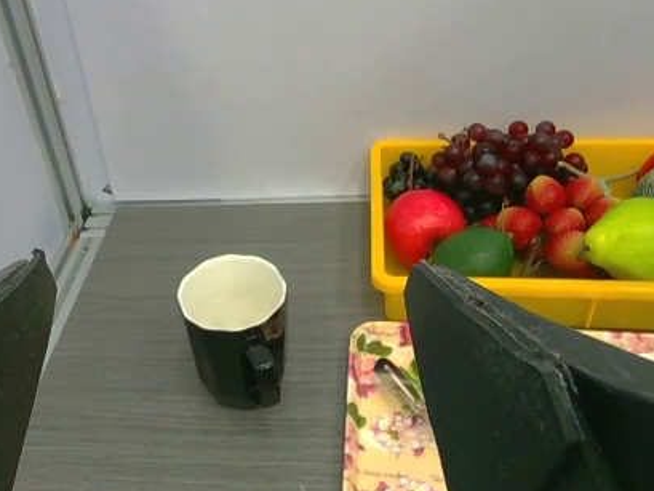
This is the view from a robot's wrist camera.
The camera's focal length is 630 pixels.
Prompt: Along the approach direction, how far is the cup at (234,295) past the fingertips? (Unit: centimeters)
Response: 19.3

